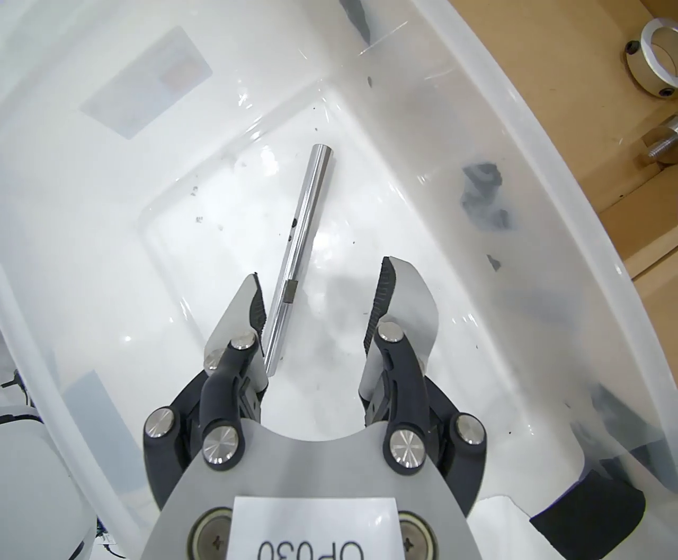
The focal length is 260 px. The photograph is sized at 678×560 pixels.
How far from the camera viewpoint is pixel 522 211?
0.081m

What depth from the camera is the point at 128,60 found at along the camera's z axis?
0.357 feet

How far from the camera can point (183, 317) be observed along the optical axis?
19.2 cm

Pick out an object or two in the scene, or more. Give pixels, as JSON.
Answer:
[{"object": "clear plastic bin", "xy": [530, 149]}]

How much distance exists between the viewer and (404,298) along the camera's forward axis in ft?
0.295

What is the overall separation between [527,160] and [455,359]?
0.416 ft

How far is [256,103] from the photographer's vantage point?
0.562 feet

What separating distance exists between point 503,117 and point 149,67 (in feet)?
0.495

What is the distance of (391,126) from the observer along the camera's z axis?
14.0cm

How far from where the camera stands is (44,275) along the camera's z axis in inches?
8.45

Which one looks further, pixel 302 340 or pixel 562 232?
pixel 302 340

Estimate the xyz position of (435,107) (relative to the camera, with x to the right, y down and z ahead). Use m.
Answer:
(0.043, -0.062, 0.092)

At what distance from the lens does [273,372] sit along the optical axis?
178 mm

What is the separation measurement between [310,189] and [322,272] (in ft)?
0.181

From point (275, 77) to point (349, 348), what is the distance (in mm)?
185

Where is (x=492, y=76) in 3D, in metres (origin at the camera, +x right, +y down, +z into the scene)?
(0.048, -0.056, 0.066)

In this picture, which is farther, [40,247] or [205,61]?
[40,247]

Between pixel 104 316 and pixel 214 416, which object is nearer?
pixel 214 416
